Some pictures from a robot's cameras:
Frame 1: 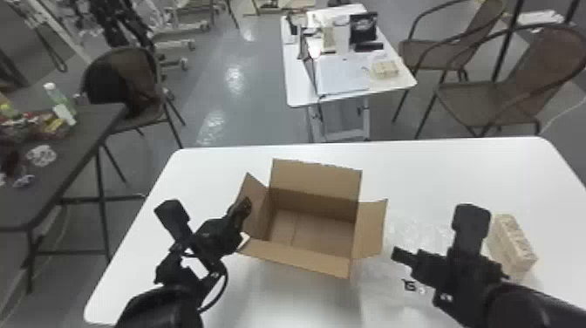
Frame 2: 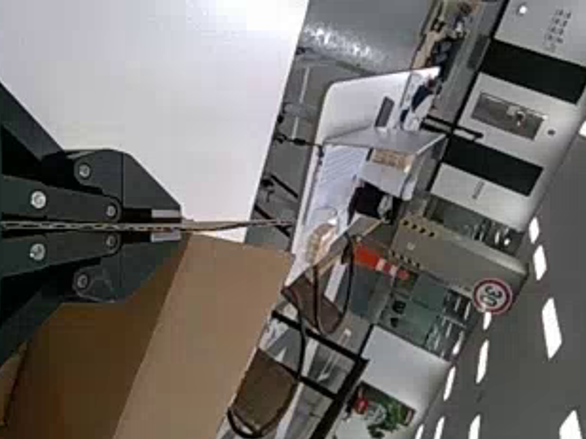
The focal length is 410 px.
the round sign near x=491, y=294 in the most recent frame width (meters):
0.4
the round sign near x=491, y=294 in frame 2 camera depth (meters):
4.8
